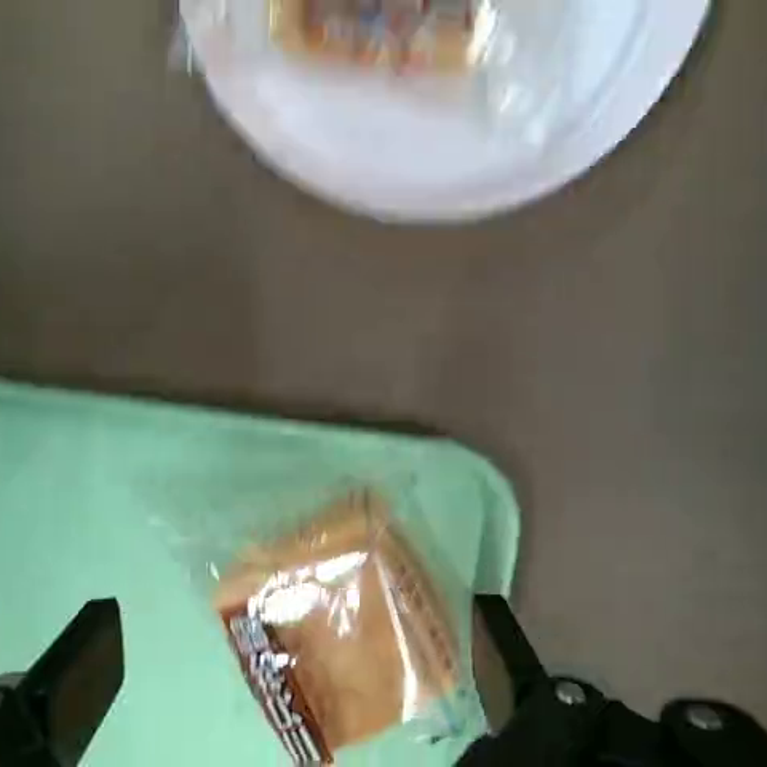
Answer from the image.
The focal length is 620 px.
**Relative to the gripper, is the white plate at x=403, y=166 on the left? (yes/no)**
No.

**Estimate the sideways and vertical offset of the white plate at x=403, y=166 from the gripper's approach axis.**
To line the gripper up with the white plate at x=403, y=166 in its own frame, it should move 3.3 cm to the right and 12.7 cm up.

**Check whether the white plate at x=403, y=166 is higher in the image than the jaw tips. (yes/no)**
Yes.

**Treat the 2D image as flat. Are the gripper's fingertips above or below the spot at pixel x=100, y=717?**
The gripper's fingertips appear above the spot at pixel x=100, y=717 in the 2D image.

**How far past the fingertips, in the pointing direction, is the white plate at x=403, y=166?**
Projected onto the approach axis, the distance from the fingertips to the white plate at x=403, y=166 comes to 8.9 cm.

